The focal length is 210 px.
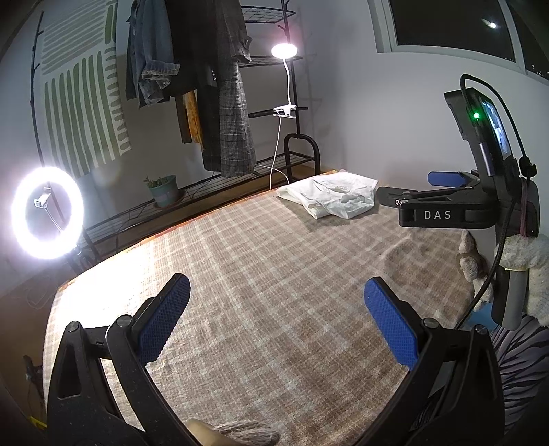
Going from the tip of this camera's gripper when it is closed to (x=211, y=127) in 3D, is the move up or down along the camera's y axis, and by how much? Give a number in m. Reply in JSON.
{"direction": "up", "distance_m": 0.432}

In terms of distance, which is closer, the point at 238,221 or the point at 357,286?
the point at 357,286

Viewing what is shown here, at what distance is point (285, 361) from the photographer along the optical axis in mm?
254

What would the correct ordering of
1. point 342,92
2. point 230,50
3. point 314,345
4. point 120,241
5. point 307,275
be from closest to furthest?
point 314,345 < point 307,275 < point 230,50 < point 120,241 < point 342,92

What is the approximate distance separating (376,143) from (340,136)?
289 mm

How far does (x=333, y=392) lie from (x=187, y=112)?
1070 mm

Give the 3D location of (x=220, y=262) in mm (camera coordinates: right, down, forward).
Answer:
(-120, 99, 454)

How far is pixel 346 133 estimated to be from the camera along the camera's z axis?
1.237 m

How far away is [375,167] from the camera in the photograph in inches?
45.52

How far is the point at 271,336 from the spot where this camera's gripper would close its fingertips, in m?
0.222

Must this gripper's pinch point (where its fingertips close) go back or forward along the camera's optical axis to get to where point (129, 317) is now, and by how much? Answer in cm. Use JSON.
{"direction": "back", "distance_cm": 6.8}

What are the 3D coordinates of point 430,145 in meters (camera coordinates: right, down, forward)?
(0.771, -0.358, 0.778)

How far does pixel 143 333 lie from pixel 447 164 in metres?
1.150

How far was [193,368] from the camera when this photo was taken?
9.86 inches

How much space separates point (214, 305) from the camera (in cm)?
35.8

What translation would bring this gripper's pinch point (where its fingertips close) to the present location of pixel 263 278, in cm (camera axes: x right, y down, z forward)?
(-2.0, 8.4, 27.2)

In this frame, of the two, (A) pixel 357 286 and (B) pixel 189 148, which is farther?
(B) pixel 189 148

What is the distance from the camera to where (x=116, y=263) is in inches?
19.00

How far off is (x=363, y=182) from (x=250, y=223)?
1.217ft

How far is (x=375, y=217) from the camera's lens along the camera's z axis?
531 millimetres

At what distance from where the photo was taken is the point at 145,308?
70mm

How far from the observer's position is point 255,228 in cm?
55.7

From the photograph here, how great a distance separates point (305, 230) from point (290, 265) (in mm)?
126

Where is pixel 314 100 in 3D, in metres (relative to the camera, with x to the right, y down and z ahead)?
(0.292, -0.848, 1.318)

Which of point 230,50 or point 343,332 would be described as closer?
point 343,332

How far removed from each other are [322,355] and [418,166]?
1047 mm

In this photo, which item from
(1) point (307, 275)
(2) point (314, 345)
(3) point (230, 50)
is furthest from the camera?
(3) point (230, 50)
